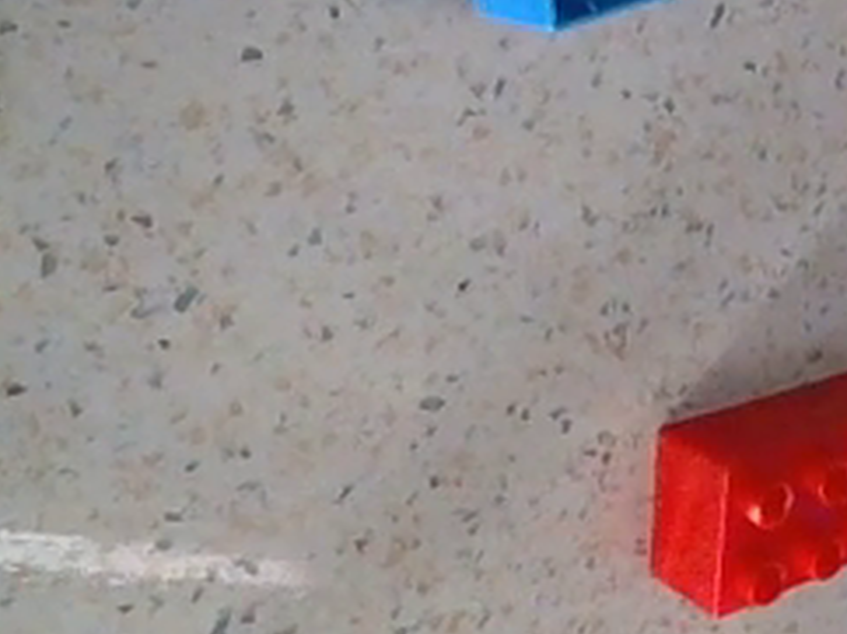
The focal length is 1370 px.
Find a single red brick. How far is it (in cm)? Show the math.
Position in the image: (806, 485)
Endpoints: (776, 392), (829, 577)
Size in pixels = sqrt((829 - 776)**2 + (577 - 392)**2) = 192 px
True size ~ 3.6 cm
Distance from the camera = focal length * true size / size in pixels = 1370 * 3.6 / 192 = 25.7 cm
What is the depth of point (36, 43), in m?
0.169
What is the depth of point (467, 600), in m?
0.238
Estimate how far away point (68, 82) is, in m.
0.173
